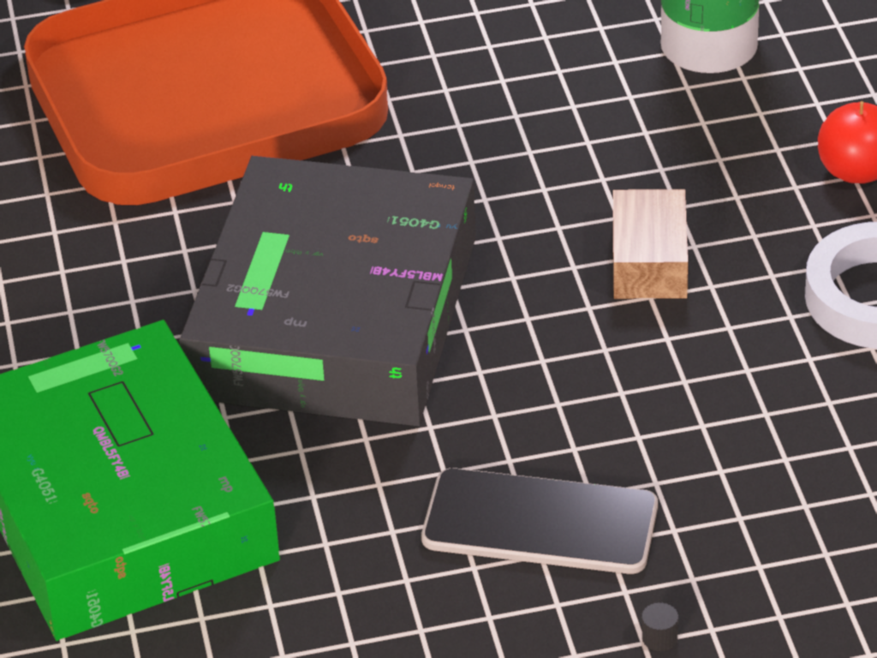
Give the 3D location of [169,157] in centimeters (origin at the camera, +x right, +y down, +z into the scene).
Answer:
(-20.5, -13.1, 237.7)

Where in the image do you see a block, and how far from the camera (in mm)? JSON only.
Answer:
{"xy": [650, 244], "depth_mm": 2234}

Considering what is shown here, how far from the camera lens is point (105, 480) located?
6.716ft

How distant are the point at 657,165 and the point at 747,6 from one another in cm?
15.3

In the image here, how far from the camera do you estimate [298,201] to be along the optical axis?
7.372 feet

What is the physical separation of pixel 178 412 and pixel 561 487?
262 mm

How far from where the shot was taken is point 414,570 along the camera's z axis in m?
2.056

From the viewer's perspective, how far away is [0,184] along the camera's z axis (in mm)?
2365

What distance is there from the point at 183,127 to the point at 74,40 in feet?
0.485

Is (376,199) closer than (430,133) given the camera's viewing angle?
Yes

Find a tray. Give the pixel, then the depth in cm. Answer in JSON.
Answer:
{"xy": [200, 89], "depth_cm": 243.7}

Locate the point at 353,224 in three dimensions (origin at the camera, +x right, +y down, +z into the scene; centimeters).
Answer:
(-6.1, -7.5, 222.7)

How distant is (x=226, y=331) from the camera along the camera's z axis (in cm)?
214.8

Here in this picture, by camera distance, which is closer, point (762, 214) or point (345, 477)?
point (345, 477)

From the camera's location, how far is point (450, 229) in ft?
7.279

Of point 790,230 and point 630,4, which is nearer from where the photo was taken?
point 790,230

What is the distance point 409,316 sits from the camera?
2.152 meters

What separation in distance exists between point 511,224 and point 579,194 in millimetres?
60

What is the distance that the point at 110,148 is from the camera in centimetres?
238.7
